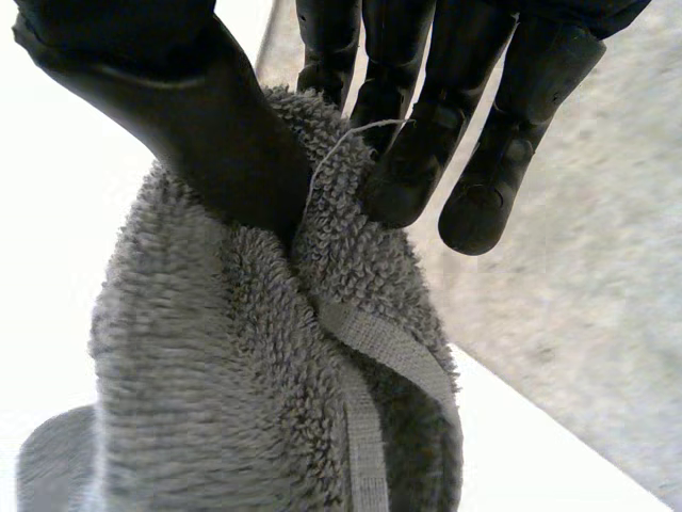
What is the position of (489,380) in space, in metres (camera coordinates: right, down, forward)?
(0.222, 0.186, 0.608)

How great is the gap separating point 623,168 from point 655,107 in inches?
2.84

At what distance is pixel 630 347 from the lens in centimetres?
51.1

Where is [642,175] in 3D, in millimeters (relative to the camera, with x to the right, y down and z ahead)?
(360, -91, 491)

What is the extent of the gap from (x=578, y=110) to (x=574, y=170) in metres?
0.07

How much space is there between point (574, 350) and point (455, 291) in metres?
0.18

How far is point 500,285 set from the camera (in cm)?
60.9

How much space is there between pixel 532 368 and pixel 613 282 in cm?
16.1

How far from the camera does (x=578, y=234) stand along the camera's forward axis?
539mm

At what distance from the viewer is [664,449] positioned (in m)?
0.50

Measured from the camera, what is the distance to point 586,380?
545 mm

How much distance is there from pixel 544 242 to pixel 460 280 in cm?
13.3

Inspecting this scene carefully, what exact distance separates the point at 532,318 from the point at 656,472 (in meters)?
0.22

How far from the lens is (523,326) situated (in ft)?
1.94

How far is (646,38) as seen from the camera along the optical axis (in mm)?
479

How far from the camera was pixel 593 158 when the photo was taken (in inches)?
20.57

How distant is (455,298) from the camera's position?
0.66m

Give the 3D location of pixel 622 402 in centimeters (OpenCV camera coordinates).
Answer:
(35.8, 18.8, 52.0)
